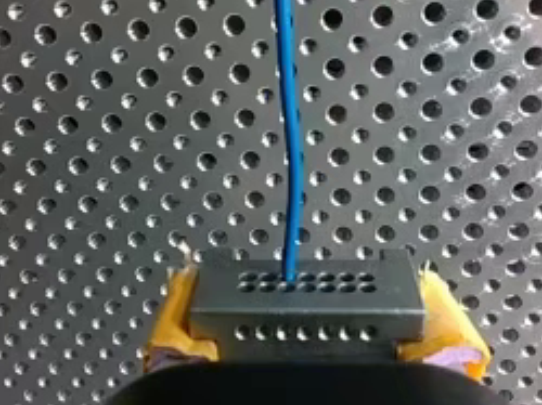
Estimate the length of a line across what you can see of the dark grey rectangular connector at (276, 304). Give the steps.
Actual span ≈ 4.1 cm
Endpoints: (191, 304), (421, 304)
Span in pixels = 421 − 191 = 230 px
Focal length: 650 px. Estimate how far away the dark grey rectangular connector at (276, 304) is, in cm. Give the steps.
Depth = focal length × actual span / span in pixels = 650 × 4.1 / 230 = 11.6 cm
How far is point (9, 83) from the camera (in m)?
0.289
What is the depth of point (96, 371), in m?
0.361
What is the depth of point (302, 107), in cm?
28.1
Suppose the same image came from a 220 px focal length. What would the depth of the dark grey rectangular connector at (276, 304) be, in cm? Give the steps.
Depth = focal length × actual span / span in pixels = 220 × 4.1 / 230 = 3.9 cm
